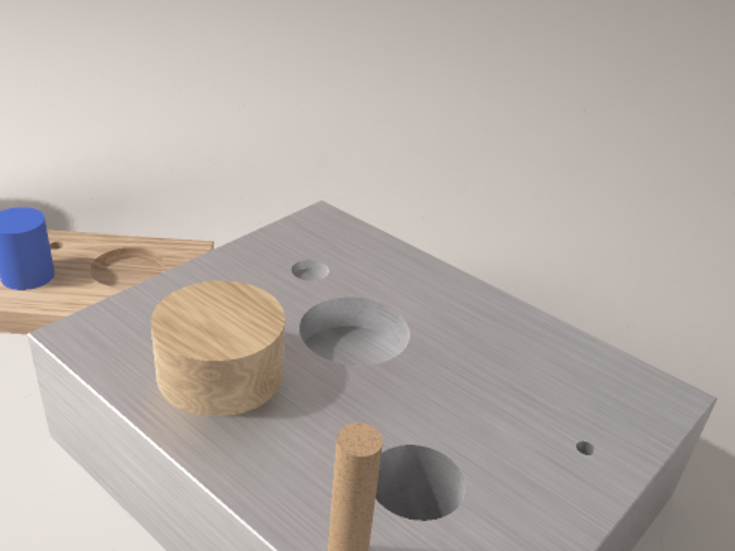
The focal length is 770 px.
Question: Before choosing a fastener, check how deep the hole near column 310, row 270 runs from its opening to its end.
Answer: 0.5 centimetres

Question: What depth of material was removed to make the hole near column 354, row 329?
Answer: 1.6 centimetres

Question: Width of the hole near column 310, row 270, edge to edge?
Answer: 1.7 centimetres

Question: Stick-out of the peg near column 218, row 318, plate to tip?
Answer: 2.5 centimetres

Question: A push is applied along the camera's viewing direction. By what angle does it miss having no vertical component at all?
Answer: 33°

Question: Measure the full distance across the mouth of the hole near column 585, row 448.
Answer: 0.7 centimetres

